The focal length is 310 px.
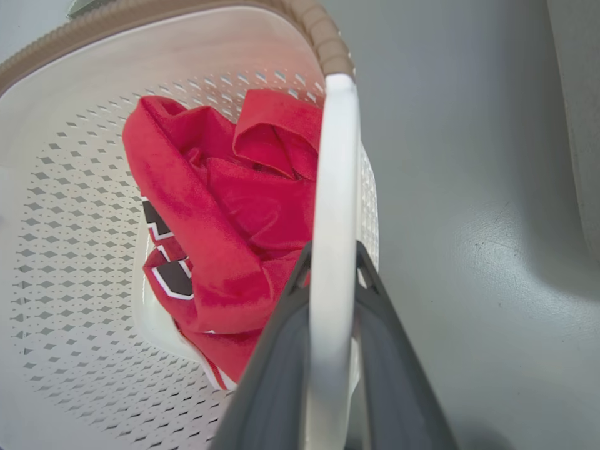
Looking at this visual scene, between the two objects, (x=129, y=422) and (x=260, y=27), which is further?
(x=129, y=422)

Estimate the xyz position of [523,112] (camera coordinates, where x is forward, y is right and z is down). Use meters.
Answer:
(0.209, 0.164, -0.083)

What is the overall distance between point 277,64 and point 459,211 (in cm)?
15.8

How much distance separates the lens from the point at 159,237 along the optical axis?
0.211m

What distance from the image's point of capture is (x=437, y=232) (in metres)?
0.222

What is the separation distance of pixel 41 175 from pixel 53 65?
0.110 metres

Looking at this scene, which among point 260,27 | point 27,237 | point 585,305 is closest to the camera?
point 260,27

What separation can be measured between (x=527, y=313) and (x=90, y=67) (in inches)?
12.61

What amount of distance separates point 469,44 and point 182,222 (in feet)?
0.796

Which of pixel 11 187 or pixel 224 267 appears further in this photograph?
pixel 11 187

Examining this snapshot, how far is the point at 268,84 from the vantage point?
17.8 centimetres

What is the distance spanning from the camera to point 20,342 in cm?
23.9

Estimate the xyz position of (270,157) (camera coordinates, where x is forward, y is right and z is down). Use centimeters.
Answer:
(18.3, -1.7, -4.0)

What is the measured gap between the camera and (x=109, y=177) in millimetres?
280

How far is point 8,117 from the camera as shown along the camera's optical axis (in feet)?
0.708

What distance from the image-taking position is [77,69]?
18.8 cm

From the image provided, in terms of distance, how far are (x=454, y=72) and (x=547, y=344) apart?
206 millimetres

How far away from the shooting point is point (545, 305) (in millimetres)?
194

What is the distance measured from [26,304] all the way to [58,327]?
0.031 meters

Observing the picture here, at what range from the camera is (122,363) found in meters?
0.262

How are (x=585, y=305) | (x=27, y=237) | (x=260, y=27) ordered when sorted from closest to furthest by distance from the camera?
1. (x=260, y=27)
2. (x=585, y=305)
3. (x=27, y=237)

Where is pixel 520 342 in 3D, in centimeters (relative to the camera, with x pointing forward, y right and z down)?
(19.6, 15.1, 8.1)
